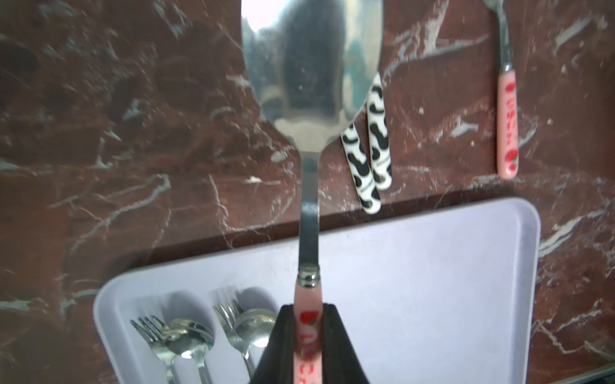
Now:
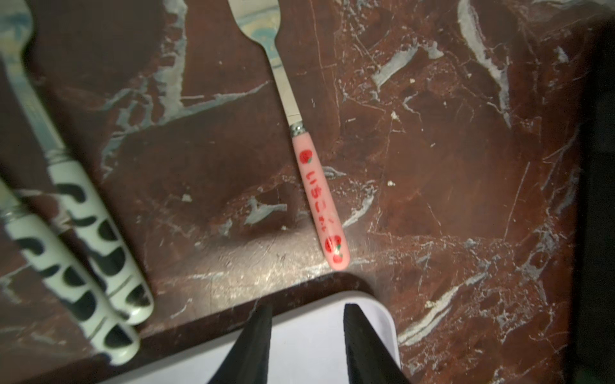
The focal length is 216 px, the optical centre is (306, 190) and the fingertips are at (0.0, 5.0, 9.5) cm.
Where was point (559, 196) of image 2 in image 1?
out of view
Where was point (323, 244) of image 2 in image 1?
[502, 156]
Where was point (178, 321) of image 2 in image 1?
[394, 199]
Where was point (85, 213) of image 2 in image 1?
[381, 107]
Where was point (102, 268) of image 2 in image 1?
[380, 144]
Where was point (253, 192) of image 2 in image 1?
[460, 113]
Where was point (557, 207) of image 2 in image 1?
out of view
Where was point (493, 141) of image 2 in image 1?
out of view
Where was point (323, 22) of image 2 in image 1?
out of view
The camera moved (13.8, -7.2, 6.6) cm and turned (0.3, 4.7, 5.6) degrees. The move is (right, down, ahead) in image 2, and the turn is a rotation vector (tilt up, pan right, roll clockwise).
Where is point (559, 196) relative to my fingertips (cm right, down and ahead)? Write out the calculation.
Match in image 1: out of view, so can't triangulate
Estimated depth ~ 17.9 cm
Right of the camera ~ 21.1 cm
Down from the camera ~ 0.4 cm
Offset = (right, down, depth) - fingertips = (21.1, 0.4, 17.9) - (0.0, 5.0, 9.5) = (21.1, -4.6, 8.4) cm
Would the fingertips close on that exact spot? no
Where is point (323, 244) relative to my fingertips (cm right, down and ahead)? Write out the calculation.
Match in image 1: (502, 156)
Lens distortion: small
Without the rotation = (502, 156) rotated by (-0.3, -4.7, -5.6) degrees = (468, 142)
Disparity in x = 468 - 323 = 145 px
Pixels from centre = 468 - 306 = 162 px
Depth = (focal length * move right - pixels from centre * move ahead) / disparity = (216 * 13.8 - 162 * 6.6) / 145 = (2980.8 - 1069.2) / 145 = 1911.6 / 145 = 13.2 cm
Right of the camera ~ 1.0 cm
Down from the camera ~ 3.1 cm
Offset = (right, down, depth) - fingertips = (1.0, 3.1, 13.2) - (0.0, 5.0, 9.5) = (1.0, -1.9, 3.7) cm
Would the fingertips close on that exact spot? no
